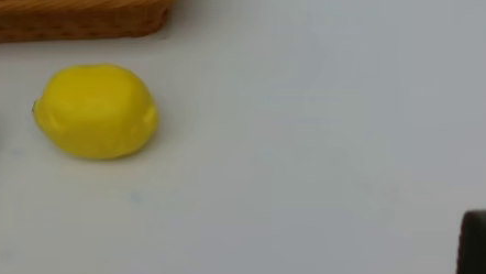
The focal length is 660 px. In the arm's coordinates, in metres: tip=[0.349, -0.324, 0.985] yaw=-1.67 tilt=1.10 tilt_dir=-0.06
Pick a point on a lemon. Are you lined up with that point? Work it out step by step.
Lemon: at (95, 112)
Where the gripper would land, going straight down: below the picture
Gap right in the picture ≈ -0.090 m
Gap up in the picture ≈ 0.214 m
Picture right, in the arm's axes = (cos(yaw), sin(yaw)) = (cos(-1.67), sin(-1.67)) = (-0.099, -0.995)
Picture up, in the arm's axes = (-sin(yaw), cos(yaw)) = (0.995, -0.099)
Move = gap right × picture right + gap up × picture up = -0.090 × (-0.099, -0.995) + 0.214 × (0.995, -0.099) = (0.222, 0.068) m
New position = tip + move = (0.349, -0.324) + (0.222, 0.068) = (0.571, -0.256) m
Distance to move = √(0.222² + 0.068²) = 0.232 m
Lined up (within 0.02 m)? 0.232 ≥ 0.02, so no
